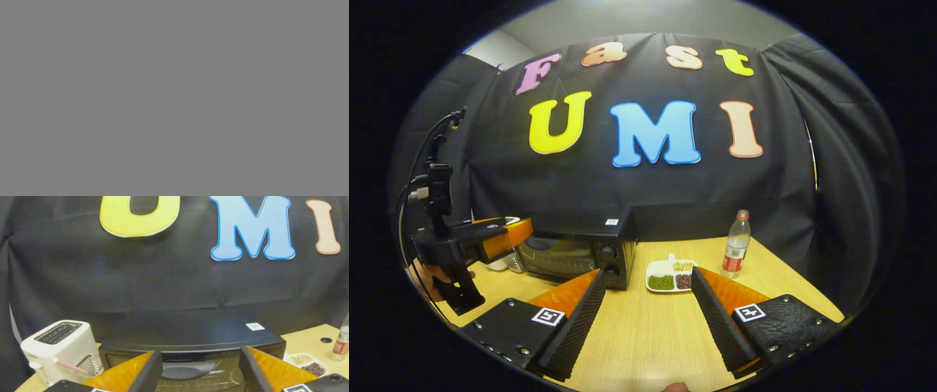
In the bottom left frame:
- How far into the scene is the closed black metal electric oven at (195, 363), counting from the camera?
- ~27.7 centimeters
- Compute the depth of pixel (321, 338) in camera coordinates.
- ~50.3 centimeters
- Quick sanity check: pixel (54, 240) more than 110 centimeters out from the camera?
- no
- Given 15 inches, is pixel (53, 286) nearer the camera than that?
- no
